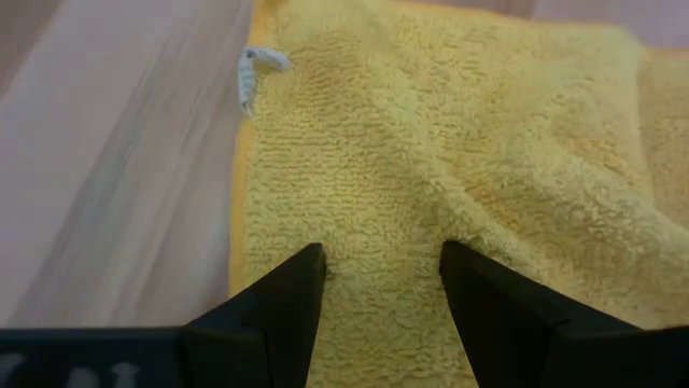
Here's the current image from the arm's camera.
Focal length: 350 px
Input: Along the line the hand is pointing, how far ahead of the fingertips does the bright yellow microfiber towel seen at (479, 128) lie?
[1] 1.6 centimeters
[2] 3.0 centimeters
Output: [1] 1.6 centimeters
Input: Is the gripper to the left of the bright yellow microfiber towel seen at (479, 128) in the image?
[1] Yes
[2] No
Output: [1] Yes
